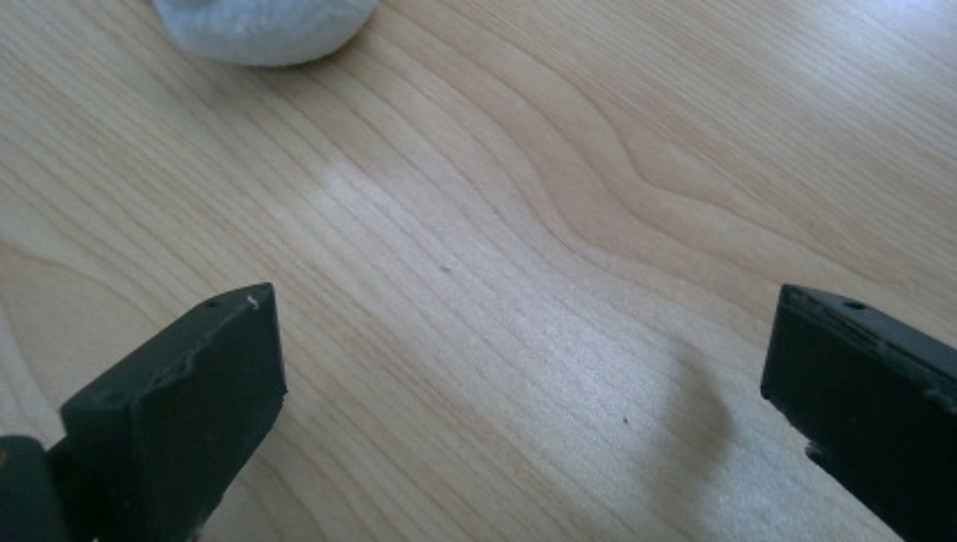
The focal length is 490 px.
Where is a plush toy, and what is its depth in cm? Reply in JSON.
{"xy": [251, 32], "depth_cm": 11.3}
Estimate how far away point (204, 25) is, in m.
0.111
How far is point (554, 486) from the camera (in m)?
0.100
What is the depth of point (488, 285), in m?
0.117
